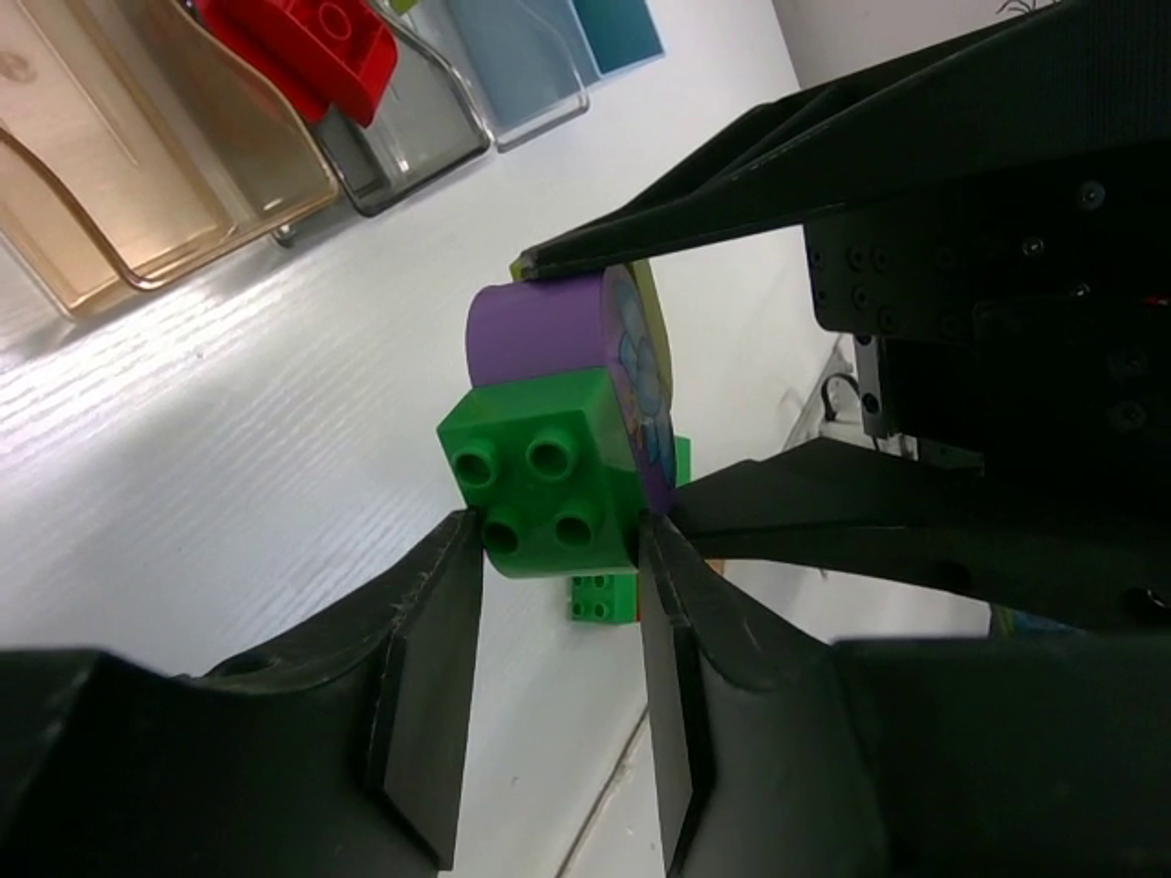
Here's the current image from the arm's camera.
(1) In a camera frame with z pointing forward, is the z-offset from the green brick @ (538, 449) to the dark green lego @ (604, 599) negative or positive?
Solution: Positive
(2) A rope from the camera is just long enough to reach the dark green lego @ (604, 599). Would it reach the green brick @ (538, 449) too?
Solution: Yes
